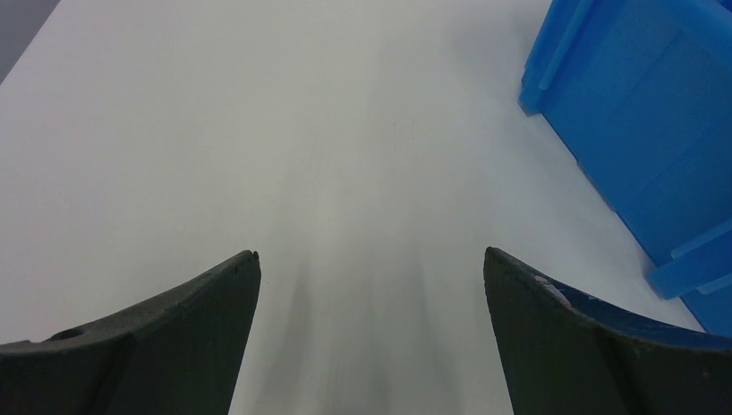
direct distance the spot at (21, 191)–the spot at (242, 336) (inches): 7.8
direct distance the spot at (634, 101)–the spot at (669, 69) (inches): 0.9
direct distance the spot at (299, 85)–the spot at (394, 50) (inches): 3.1
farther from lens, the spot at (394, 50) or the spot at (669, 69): spot at (394, 50)
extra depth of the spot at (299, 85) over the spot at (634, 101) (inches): 3.6
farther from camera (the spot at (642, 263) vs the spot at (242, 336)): spot at (642, 263)
